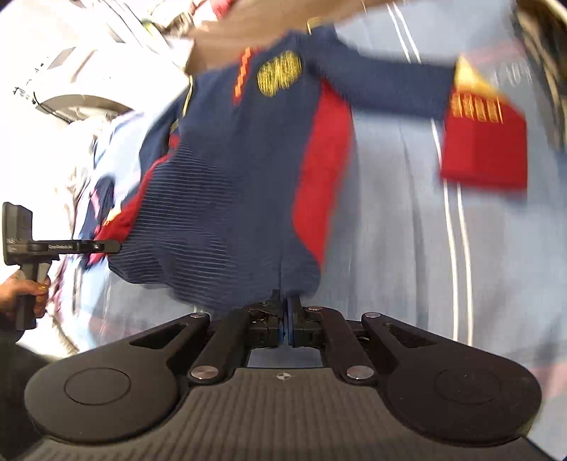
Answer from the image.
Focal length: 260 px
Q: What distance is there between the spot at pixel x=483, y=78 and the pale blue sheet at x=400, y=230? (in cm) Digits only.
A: 21.6
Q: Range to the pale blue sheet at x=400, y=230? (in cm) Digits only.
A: 20.8
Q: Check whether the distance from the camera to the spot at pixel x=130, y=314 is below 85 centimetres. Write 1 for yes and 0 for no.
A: 1
